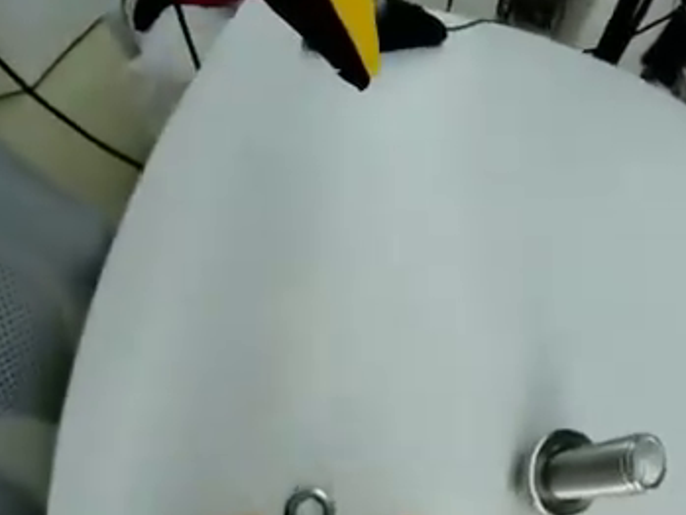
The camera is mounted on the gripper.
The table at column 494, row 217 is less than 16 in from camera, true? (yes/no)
yes
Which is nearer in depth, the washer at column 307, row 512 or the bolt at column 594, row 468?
The bolt, I think.
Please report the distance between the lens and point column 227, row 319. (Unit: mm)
I'd say 170 mm.
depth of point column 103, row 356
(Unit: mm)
Estimated at 157 mm.
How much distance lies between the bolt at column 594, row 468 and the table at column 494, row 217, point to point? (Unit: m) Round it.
They're about 0.14 m apart.
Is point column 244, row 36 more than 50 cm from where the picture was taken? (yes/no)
no
